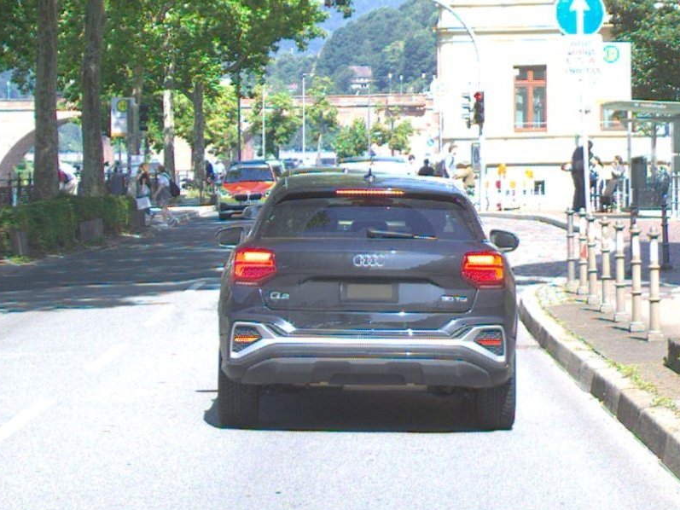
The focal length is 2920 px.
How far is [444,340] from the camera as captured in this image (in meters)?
16.6

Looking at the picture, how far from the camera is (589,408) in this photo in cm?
1959

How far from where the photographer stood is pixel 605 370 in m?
21.7

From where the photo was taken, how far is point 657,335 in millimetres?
24578

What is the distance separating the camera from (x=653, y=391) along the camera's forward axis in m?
18.6

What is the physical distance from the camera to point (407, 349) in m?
16.5

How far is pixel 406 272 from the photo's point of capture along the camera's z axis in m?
16.6

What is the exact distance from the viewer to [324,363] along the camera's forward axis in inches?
652

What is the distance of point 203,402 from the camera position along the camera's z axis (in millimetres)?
19431
